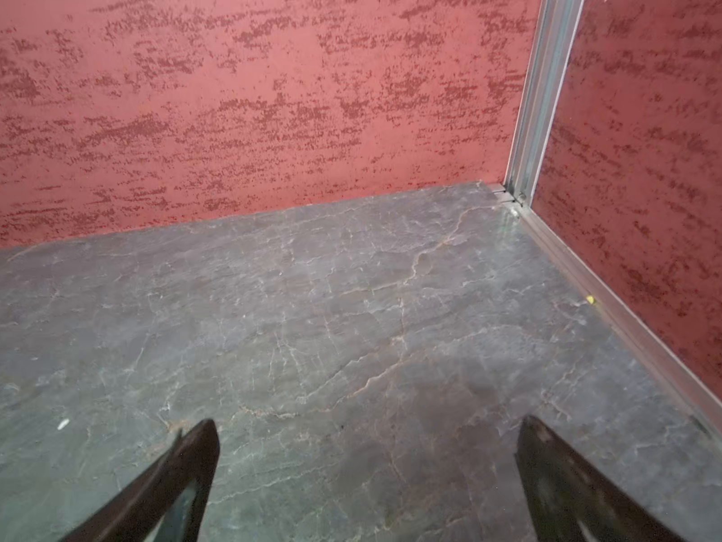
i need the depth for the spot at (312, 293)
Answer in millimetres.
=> 321 mm
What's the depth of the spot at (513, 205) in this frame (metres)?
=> 0.440 m
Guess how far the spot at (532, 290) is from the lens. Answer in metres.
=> 0.295 m
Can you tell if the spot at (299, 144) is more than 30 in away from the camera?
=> no
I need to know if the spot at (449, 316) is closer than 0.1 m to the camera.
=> no
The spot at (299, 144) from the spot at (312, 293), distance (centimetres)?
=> 21.5 cm
